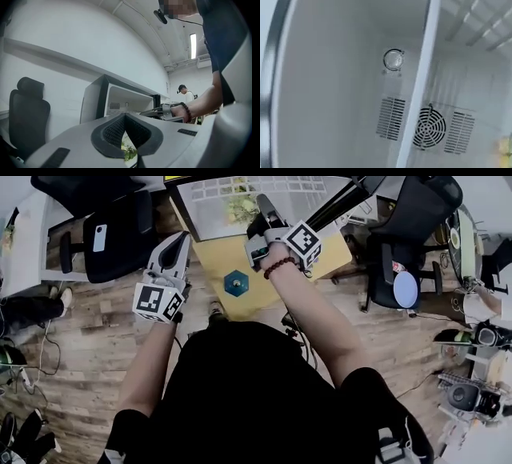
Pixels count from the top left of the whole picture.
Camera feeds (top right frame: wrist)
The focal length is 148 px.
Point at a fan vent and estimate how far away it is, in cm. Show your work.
Location: (427, 126)
Edges: (426, 147), (435, 111)
Span in the image = √((435 − 426)² + (147 − 111)²) = 37 px
Actual span ≈ 7.8 cm
Depth = focal length × actual span / span in the image = 148 × 7.8 / 37 = 31.2 cm
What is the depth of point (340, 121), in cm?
21.5
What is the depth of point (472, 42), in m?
0.228
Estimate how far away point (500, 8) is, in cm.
12.3
